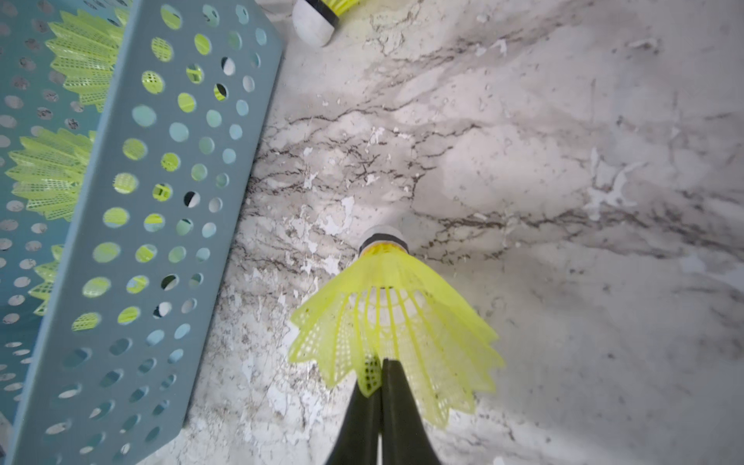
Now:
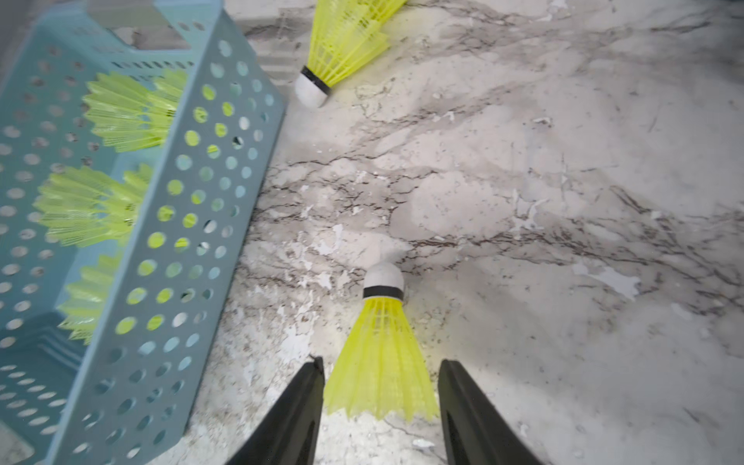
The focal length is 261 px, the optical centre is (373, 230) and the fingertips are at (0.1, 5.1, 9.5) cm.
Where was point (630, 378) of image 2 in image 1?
out of view
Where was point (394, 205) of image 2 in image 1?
[419, 173]
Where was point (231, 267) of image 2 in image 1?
[225, 247]
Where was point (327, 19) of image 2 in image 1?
out of view
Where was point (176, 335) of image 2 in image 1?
[160, 327]
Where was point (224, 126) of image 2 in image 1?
[199, 68]
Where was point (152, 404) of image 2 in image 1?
[138, 403]
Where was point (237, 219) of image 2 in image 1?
[228, 190]
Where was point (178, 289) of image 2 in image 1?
[155, 275]
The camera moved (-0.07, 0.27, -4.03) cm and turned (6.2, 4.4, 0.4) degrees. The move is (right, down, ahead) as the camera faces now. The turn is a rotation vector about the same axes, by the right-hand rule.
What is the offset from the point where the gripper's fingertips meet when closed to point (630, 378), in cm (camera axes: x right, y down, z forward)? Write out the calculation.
Same point in image 1: out of view, so can't triangulate
Depth by eye ≈ 13.7 cm
Right of the camera ≈ 13.5 cm
Down from the camera ≈ 7.3 cm
From the fingertips = (right, down, depth) - fingertips = (13.5, 7.3, 13.7) - (0.1, 5.1, 9.5) = (13.4, 2.2, 4.2) cm
Between the fingers? no
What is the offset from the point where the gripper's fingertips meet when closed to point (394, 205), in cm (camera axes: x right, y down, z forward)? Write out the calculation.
Same point in image 1: (419, 173)
Lens distortion: small
Corrected for the turn = (419, 173) rotated by (-6.2, -4.4, -0.4) degrees = (398, 202)
Shift in x = 398 - 394 = 4 px, too small to triangulate
Depth by eye ≈ 19.0 cm
Right of the camera = (x - centre x) · depth / focal length = (394 - 373) · 19.0 / 261 = 1.5 cm
Down from the camera = (y - centre y) · depth / focal length = (205 - 230) · 19.0 / 261 = -1.8 cm
From the fingertips = (right, down, depth) - fingertips = (1.5, -1.8, 19.0) - (0.1, 5.1, 9.5) = (1.4, -6.9, 9.5) cm
Between the fingers? no
